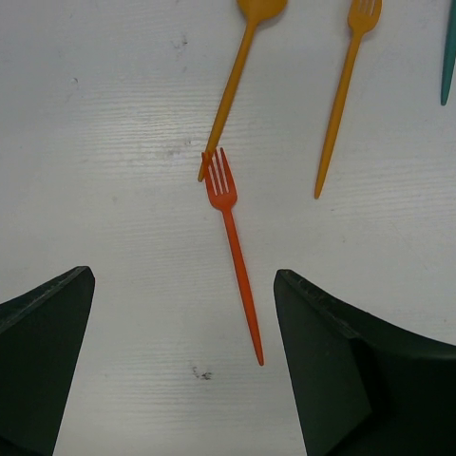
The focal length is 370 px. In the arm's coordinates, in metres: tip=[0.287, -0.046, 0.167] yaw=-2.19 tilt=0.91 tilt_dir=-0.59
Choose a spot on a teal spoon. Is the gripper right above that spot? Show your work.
Teal spoon: pixel (450, 45)
Going straight down, the gripper lands at: (198, 260)
Offset right in the image ≈ 0.196 m
Offset up in the image ≈ 0.168 m
Image right, in the arm's axes = (cos(yaw), sin(yaw)) = (cos(-2.19), sin(-2.19)) = (-0.580, -0.814)
Image up, in the arm's axes = (-sin(yaw), cos(yaw)) = (0.814, -0.580)
Move = offset right × image right + offset up × image up = 0.196 × (-0.580, -0.814) + 0.168 × (0.814, -0.580) = (0.023, -0.257) m
Goal = tip + move = (0.287, -0.046) + (0.023, -0.257) = (0.310, -0.303) m
Length of the move = √(0.023² + (-0.257)²) = 0.258 m
Lined up (within 0.02 m)? 0.258 ≥ 0.02, so no
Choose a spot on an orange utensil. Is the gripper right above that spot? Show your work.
Orange utensil: pixel (220, 180)
Going straight down, the gripper lands at: (198, 260)
Offset right in the image ≈ 0.018 m
Offset up in the image ≈ 0.063 m
Image right, in the arm's axes = (cos(yaw), sin(yaw)) = (cos(-2.19), sin(-2.19)) = (-0.580, -0.814)
Image up, in the arm's axes = (-sin(yaw), cos(yaw)) = (0.814, -0.580)
Move = offset right × image right + offset up × image up = 0.018 × (-0.580, -0.814) + 0.063 × (0.814, -0.580) = (0.041, -0.051) m
Goal = tip + move = (0.287, -0.046) + (0.041, -0.051) = (0.328, -0.097) m
Length of the move = √(0.041² + (-0.051)²) = 0.065 m
Lined up (within 0.02 m)? 0.065 ≥ 0.02, so no
